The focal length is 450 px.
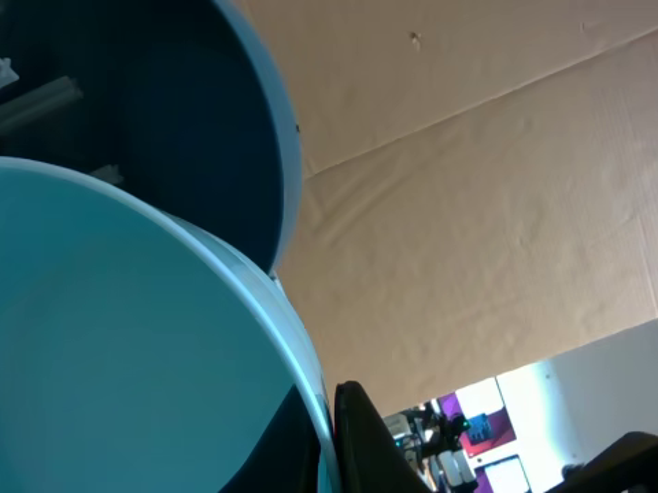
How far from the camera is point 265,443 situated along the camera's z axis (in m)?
0.067

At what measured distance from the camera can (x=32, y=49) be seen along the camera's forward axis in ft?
0.767

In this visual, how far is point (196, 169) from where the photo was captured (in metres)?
0.228

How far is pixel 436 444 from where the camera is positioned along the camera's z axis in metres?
2.197

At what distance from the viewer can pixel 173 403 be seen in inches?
4.95

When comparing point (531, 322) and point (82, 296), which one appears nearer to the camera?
point (82, 296)

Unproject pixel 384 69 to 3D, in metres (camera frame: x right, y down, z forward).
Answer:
(0.077, -0.245, 0.614)

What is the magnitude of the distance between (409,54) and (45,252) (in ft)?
1.925

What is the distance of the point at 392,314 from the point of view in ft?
2.279

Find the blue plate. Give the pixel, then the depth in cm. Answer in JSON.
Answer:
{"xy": [163, 96], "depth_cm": 22.2}

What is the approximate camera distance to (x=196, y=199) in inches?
9.20

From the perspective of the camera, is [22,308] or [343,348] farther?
[343,348]

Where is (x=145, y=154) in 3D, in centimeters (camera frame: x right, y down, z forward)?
(-10.2, -5.2, 24.8)

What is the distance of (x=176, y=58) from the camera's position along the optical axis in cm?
20.7

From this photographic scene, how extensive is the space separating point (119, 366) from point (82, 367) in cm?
1.1

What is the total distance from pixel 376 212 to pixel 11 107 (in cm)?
48.1

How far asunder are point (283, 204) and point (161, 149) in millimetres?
89

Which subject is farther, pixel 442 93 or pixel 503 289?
pixel 503 289
